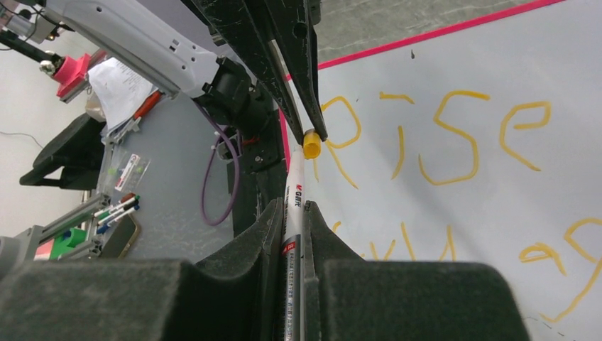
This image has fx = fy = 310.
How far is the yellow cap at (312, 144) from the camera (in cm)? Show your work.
Actual size ≈ 2.0 cm
Edge pixels: (312, 129), (312, 158)
Apparent size = 158 - 129 = 29 px
Distance from the camera = focal length · actual size / apparent size = 310 · 2.0 / 29 = 21.4 cm
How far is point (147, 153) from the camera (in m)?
0.755
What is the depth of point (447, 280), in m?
0.033
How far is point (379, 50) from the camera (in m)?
0.280
